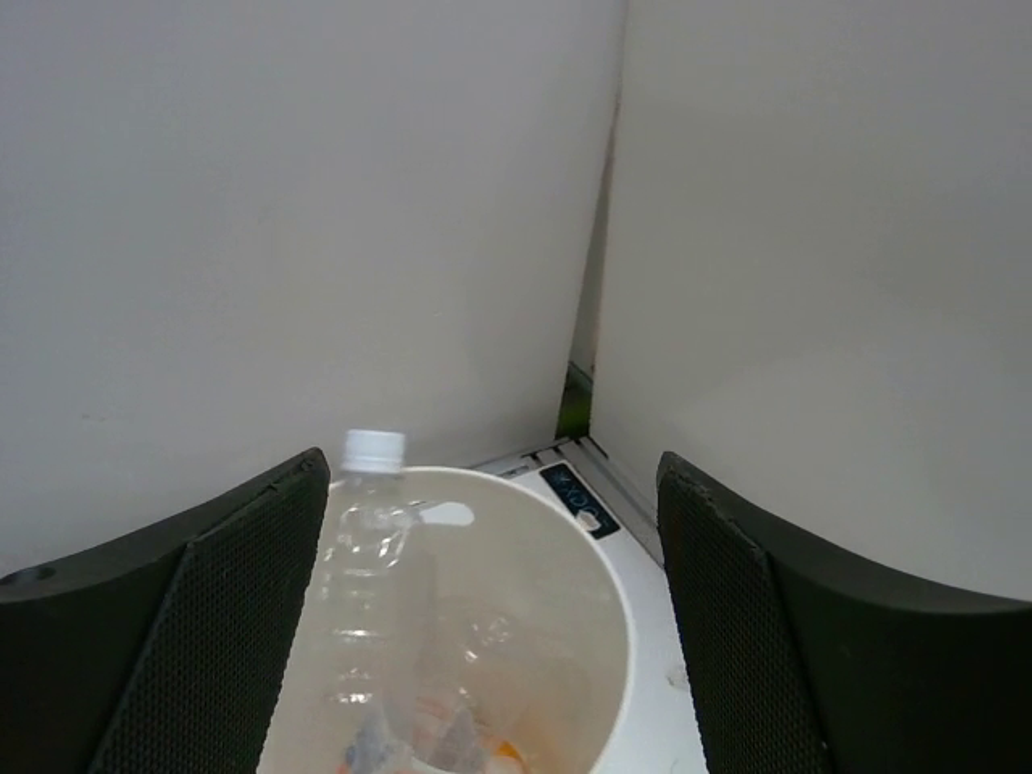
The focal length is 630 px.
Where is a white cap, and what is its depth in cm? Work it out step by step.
Pixel: (371, 450)
Edges: (343, 450), (404, 454)
Size in pixels = √((404 - 343)² + (454 - 450)²) = 61 px
Physical size ≈ 3.0 cm
Distance = focal length × physical size / size in pixels = 630 × 3.0 / 61 = 31.0 cm
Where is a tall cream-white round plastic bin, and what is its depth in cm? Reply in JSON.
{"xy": [521, 557], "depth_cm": 33.9}
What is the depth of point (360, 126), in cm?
46.9
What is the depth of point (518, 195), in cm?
56.5
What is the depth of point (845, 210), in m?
0.377
